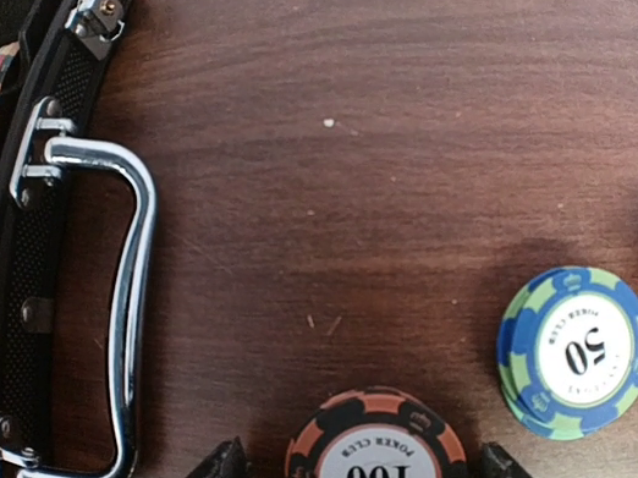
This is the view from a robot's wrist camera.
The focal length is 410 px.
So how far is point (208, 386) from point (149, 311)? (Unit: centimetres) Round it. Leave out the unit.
3

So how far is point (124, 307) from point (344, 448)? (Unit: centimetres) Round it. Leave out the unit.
7

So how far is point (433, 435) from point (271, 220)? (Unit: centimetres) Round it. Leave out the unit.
7

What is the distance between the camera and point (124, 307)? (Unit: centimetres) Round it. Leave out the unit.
10

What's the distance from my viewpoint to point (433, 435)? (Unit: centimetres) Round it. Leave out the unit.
8

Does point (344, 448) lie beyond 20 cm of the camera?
no

